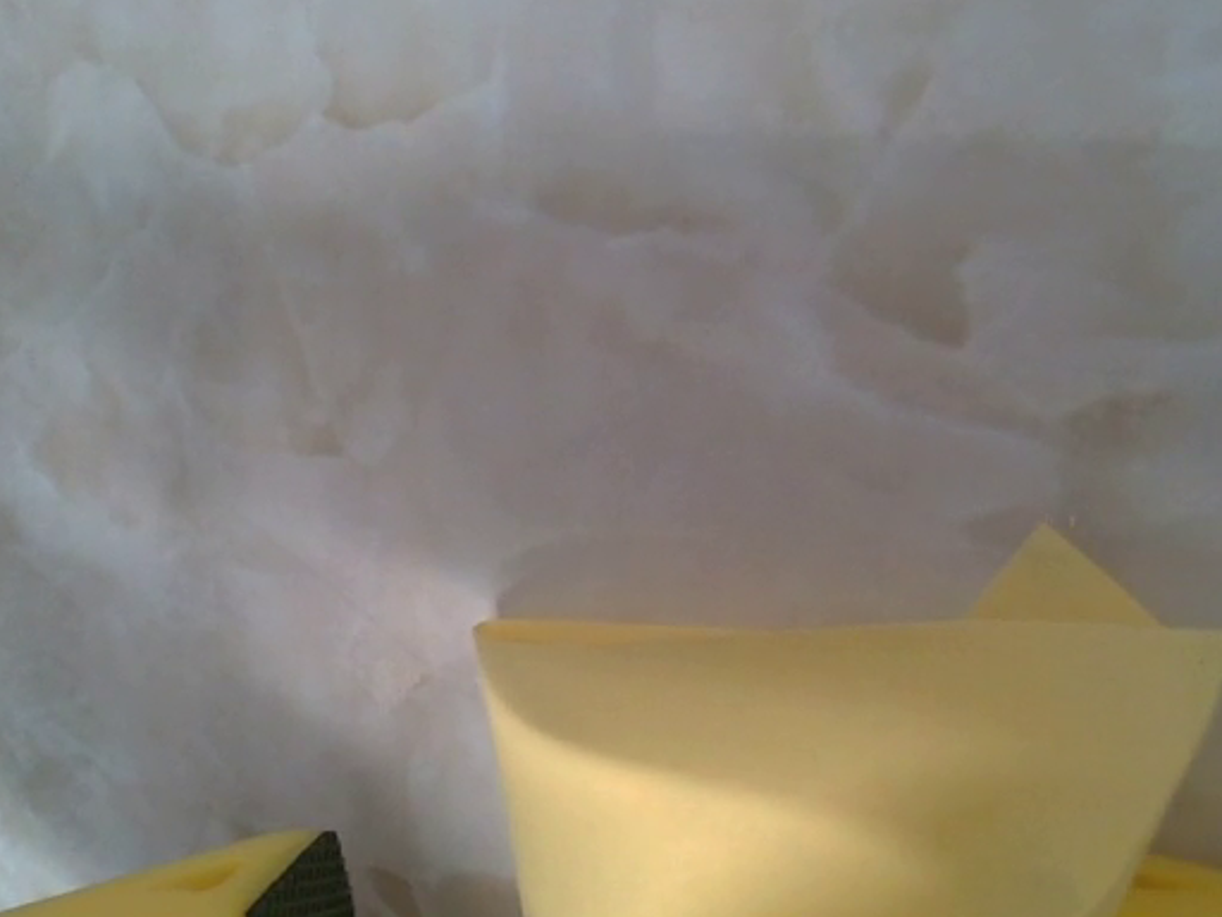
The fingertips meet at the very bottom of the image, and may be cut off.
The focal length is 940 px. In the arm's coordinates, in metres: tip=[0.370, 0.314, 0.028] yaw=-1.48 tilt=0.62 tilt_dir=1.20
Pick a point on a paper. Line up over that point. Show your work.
Paper: at (860, 846)
Where the gripper would land: (752, 807)
Offset right in the image ~ 0.018 m
Offset up in the image ~ 0.008 m (measured parallel to the ground, though from here the point appears below the landing spot)
Image right, in the arm's axes = (cos(yaw), sin(yaw)) = (cos(-1.48), sin(-1.48)) = (0.091, -0.996)
Image up, in the arm's axes = (-sin(yaw), cos(yaw)) = (0.996, 0.091)
Move = offset right * image right + offset up * image up = 0.018 * (0.091, -0.996) + 0.008 * (0.996, 0.091) = (0.010, -0.017) m
Goal = tip + move = (0.370, 0.314) + (0.010, -0.017) = (0.380, 0.297) m
Length of the move = sqrt(0.010**2 + (-0.017)**2) = 0.01972 m
Lined up before the move (within 0.02 m)? 0.01972 < 0.02, so yes
